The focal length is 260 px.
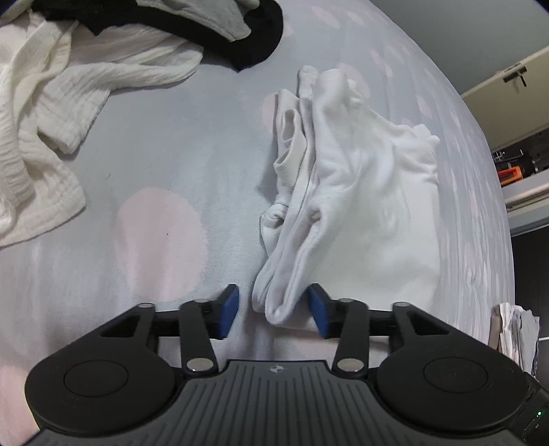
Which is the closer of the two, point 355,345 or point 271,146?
point 355,345

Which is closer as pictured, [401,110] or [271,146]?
[271,146]

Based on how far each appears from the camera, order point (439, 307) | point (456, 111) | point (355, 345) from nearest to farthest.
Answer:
point (355, 345) → point (439, 307) → point (456, 111)

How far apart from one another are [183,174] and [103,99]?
9.3 cm

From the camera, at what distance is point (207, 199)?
177 millimetres

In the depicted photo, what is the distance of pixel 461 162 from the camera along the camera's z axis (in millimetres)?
516

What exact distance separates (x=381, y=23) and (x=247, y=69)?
2.389ft

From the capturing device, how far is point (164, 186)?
163mm

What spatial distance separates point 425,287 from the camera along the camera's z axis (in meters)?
0.201

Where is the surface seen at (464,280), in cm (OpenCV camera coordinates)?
(34.7, 9.7, 36.6)

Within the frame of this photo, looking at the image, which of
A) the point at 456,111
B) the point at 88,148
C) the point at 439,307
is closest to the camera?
the point at 88,148

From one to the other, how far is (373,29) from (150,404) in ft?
2.588

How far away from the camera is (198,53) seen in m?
0.184

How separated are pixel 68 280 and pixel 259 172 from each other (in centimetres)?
16.5

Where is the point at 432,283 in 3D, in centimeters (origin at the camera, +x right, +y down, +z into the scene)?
(15.0, 5.3, 20.5)

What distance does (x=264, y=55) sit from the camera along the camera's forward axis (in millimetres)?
240

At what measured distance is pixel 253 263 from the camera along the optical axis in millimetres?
183

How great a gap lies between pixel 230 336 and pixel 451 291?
35.9cm

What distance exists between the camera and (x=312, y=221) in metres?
0.163

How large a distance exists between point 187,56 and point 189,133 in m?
0.081

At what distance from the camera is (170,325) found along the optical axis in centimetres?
8.6

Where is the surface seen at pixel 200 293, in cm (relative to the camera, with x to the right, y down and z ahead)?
(-5.1, 4.4, 16.0)

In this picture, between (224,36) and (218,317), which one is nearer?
(218,317)
